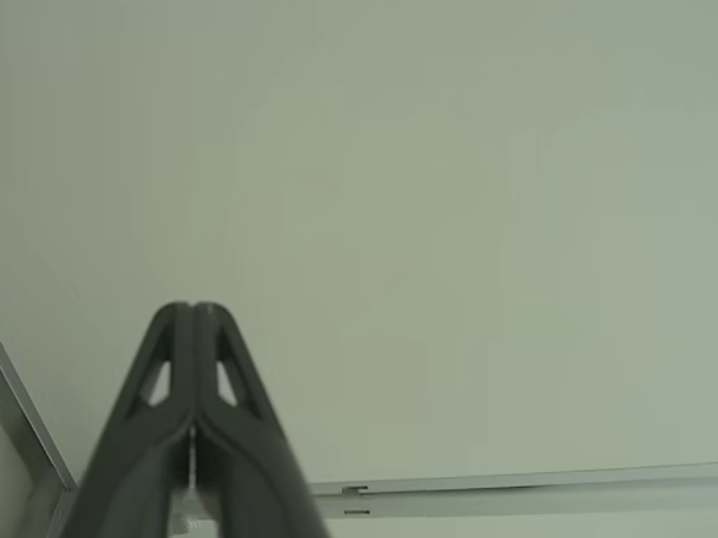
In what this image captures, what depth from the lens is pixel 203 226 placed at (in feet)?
2.141

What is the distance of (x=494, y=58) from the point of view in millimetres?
581

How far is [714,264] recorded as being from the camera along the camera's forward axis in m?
0.713

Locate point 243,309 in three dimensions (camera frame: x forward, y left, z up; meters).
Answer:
(0.712, 0.125, -0.043)

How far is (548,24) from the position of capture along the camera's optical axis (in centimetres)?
56.7

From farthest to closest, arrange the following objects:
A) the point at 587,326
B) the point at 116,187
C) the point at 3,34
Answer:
the point at 587,326, the point at 116,187, the point at 3,34

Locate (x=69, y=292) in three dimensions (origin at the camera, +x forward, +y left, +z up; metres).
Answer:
(0.682, 0.324, -0.024)

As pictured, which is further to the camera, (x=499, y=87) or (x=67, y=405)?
(x=67, y=405)

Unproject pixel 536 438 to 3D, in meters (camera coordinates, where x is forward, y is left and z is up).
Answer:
(0.867, -0.212, -0.208)

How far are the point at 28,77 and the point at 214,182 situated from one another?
0.667ft

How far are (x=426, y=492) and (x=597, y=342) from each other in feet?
1.068

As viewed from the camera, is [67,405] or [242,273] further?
[67,405]

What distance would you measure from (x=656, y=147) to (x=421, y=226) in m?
0.202

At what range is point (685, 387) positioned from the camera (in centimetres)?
81.4

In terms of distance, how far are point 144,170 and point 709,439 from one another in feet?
2.380

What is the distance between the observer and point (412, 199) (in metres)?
0.655

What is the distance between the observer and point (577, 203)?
2.192 feet

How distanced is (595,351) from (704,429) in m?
0.189

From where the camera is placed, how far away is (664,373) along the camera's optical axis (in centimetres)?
80.1

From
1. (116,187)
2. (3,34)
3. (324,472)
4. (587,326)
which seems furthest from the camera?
(324,472)

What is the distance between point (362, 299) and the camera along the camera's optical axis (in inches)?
28.53

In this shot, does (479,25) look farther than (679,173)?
No

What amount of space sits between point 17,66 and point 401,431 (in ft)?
2.038
